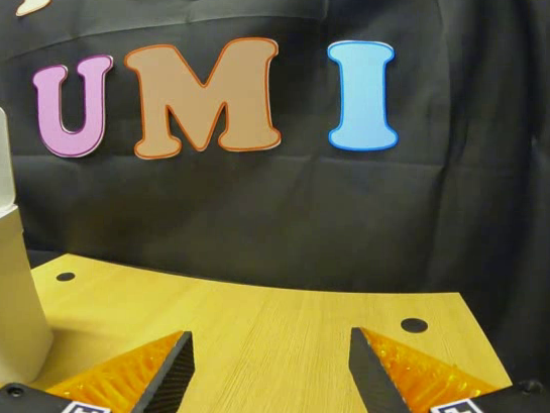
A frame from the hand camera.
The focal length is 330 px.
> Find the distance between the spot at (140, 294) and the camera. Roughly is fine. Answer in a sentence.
It's roughly 66cm from the lens.
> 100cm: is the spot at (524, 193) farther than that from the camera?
no
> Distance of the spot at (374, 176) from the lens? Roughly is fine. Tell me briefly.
About 72cm.
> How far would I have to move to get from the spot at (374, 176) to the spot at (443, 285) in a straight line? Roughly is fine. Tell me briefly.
38cm or so.
